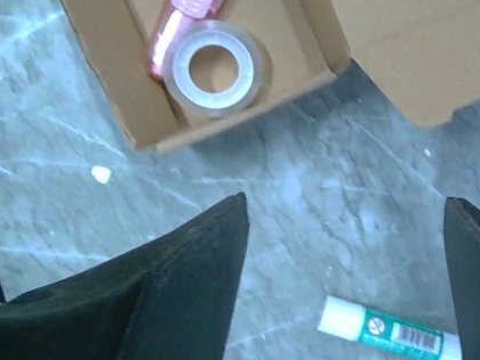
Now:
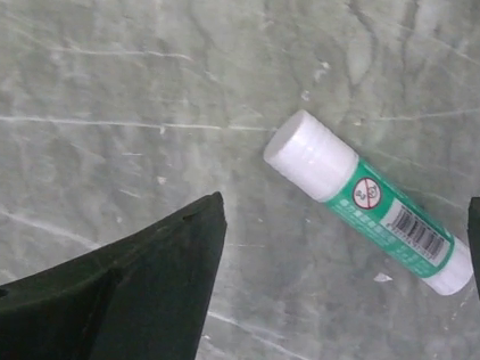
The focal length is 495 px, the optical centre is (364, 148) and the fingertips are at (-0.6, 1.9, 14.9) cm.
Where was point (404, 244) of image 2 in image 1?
[411, 347]
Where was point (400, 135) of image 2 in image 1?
[386, 286]
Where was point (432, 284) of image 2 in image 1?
out of view
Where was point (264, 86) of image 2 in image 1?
[304, 291]
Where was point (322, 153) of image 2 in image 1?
[345, 314]
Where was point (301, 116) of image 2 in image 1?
[327, 299]
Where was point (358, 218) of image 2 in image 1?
[378, 341]
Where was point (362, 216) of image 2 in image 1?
[379, 339]
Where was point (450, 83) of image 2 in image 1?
[397, 248]
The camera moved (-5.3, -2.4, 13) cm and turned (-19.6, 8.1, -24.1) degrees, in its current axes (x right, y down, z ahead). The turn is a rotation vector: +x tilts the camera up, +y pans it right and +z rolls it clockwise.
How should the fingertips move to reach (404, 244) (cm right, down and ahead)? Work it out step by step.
Match in image 1: (411, 347)
Lens distortion: small
Without the rotation = (411, 347) rotated by (19.6, -8.1, 24.1) degrees = (296, 160)
Disparity in x = 296 - 404 = -108 px
Pixels from centre = 296 - 364 = -68 px
Depth = (focal length * move right - pixels from centre * move ahead) / disparity = (495 * (-5.3) - (-68) * 13) / (-108) = (-2623.5 - (-884)) / (-108) = -1739.5 / (-108) = 16.1 cm
Right of the camera = (x - centre x) * depth / focal length = (404 - 364) * 16.1 / 495 = 1.3 cm
Down from the camera = (y - centre y) * depth / focal length = (244 - 148) * 16.1 / 495 = 3.1 cm
From the fingertips = (right, down, depth) - fingertips = (1.3, 3.1, 16.1) - (-0.6, 1.9, 14.9) = (1.9, 1.2, 1.2) cm
Would the fingertips close on that exact spot? maybe
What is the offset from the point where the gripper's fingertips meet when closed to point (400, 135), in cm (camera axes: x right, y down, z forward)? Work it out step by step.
Match in image 1: (386, 286)
Lens distortion: small
Without the rotation = (386, 286) rotated by (19.6, -8.1, 24.1) degrees = (296, 101)
Disparity in x = 296 - 400 = -104 px
Pixels from centre = 296 - 364 = -68 px
Depth = (focal length * move right - pixels from centre * move ahead) / disparity = (495 * (-5.3) - (-68) * 13) / (-104) = (-2623.5 - (-884)) / (-104) = -1739.5 / (-104) = 16.7 cm
Right of the camera = (x - centre x) * depth / focal length = (400 - 364) * 16.7 / 495 = 1.2 cm
Down from the camera = (y - centre y) * depth / focal length = (135 - 148) * 16.7 / 495 = -0.4 cm
From the fingertips = (right, down, depth) - fingertips = (1.2, -0.4, 16.7) - (-0.6, 1.9, 14.9) = (1.8, -2.3, 1.8) cm
Would the fingertips close on that exact spot? no
